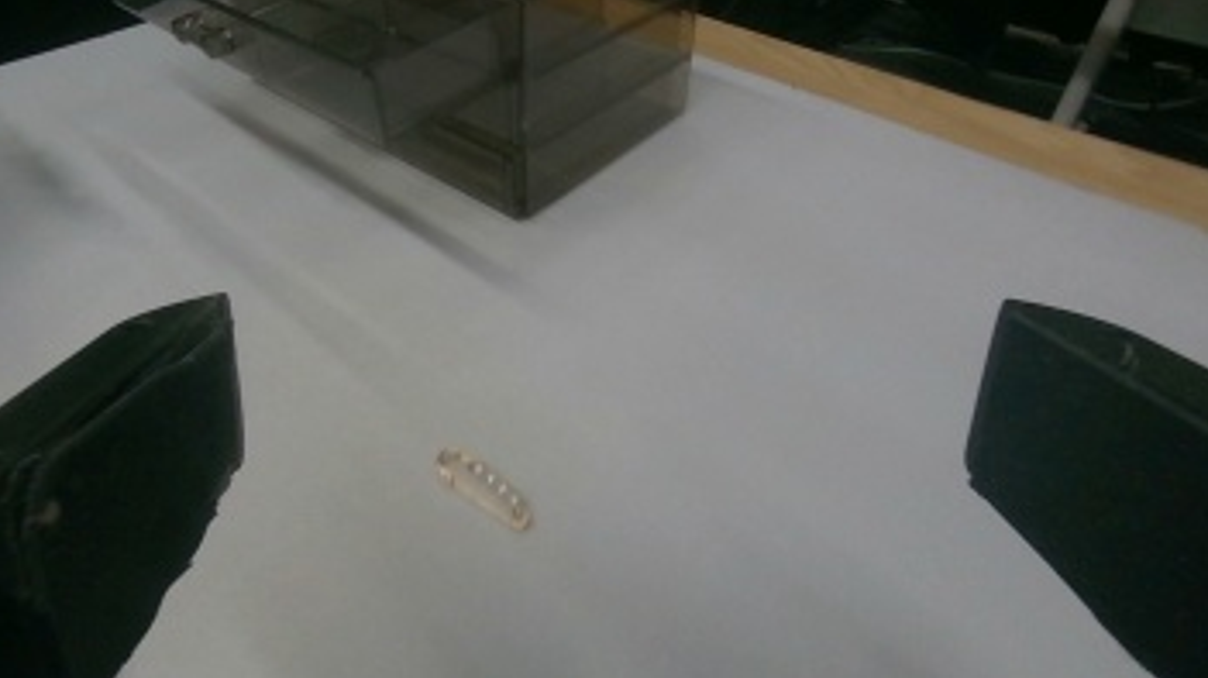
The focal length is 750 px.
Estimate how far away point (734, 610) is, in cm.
21.1
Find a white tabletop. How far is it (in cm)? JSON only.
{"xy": [762, 369], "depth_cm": 27.9}
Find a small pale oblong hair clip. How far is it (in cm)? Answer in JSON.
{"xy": [486, 490], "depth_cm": 24.3}
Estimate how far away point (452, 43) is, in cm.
27.5
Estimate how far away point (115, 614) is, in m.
0.065
